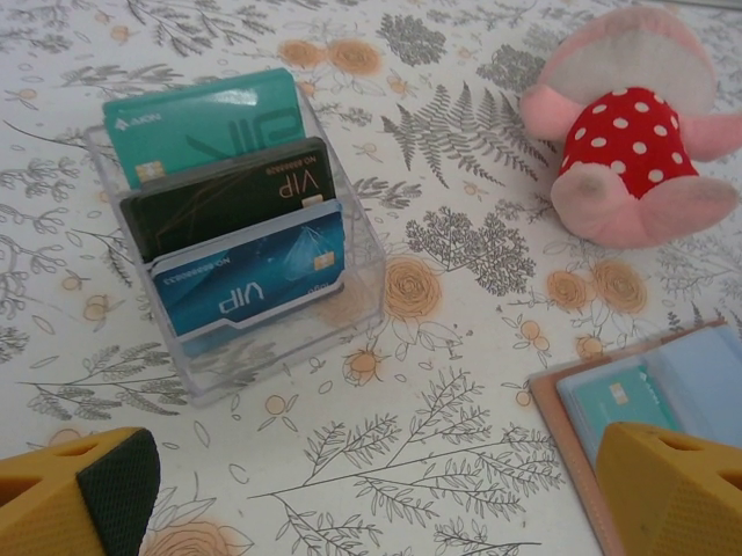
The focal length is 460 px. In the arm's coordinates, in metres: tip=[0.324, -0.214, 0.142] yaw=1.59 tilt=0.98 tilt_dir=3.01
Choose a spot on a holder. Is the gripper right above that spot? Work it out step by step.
Holder: at (297, 335)
Going straight down, the gripper lands at: (311, 497)
Gap right in the image ≈ -0.012 m
Gap up in the image ≈ 0.074 m
Image right, in the arm's axes = (cos(yaw), sin(yaw)) = (cos(1.59), sin(1.59)) = (-0.019, 1.000)
Image up, in the arm's axes = (-sin(yaw), cos(yaw)) = (-1.000, -0.019)
Move = gap right × image right + gap up × image up = -0.012 × (-0.019, 1.000) + 0.074 × (-1.000, -0.019) = (-0.074, -0.013) m
New position = tip + move = (0.324, -0.214) + (-0.074, -0.013) = (0.250, -0.227) m
Length of the move = √((-0.074)² + (-0.013)²) = 0.075 m
Lined up (within 0.02 m)? 0.075 ≥ 0.02, so no
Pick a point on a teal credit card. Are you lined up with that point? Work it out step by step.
Teal credit card: at (176, 130)
Going straight down, the gripper lands at: (311, 497)
Gap right in the image ≈ -0.075 m
Gap up in the image ≈ 0.142 m
Image right, in the arm's axes = (cos(yaw), sin(yaw)) = (cos(1.59), sin(1.59)) = (-0.019, 1.000)
Image up, in the arm's axes = (-sin(yaw), cos(yaw)) = (-1.000, -0.019)
Move = gap right × image right + gap up × image up = -0.075 × (-0.019, 1.000) + 0.142 × (-1.000, -0.019) = (-0.141, -0.078) m
New position = tip + move = (0.324, -0.214) + (-0.141, -0.078) = (0.183, -0.292) m
Length of the move = √((-0.141)² + (-0.078)²) = 0.161 m
Lined up (within 0.02 m)? 0.161 ≥ 0.02, so no
